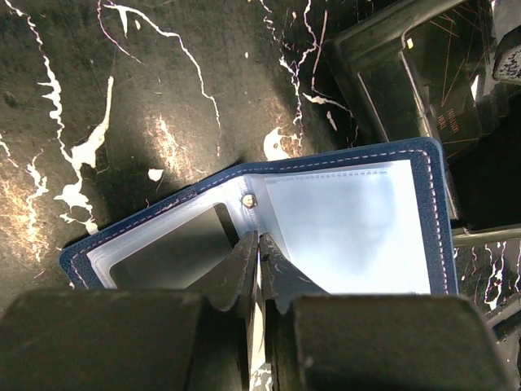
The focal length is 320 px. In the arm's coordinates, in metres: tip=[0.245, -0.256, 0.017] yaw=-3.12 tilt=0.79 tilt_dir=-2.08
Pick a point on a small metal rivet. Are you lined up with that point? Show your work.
Small metal rivet: pixel (248, 199)
Spot straight below the gripper: (250, 234)
Gap right in the picture ≈ -0.004 m
Gap up in the picture ≈ 0.019 m
Picture right, in the arm's axes = (cos(yaw), sin(yaw)) = (cos(-3.12), sin(-3.12)) = (-1.000, -0.022)
Picture up, in the arm's axes = (-sin(yaw), cos(yaw)) = (0.022, -1.000)
Move = gap right × picture right + gap up × picture up = -0.004 × (-1.000, -0.022) + 0.019 × (0.022, -1.000) = (0.004, -0.019) m
New position = tip + move = (0.245, -0.256) + (0.004, -0.019) = (0.249, -0.275) m
Distance to move = √(0.004² + (-0.019)²) = 0.019 m
Lined up (within 0.02 m)? 0.019 < 0.02, so yes
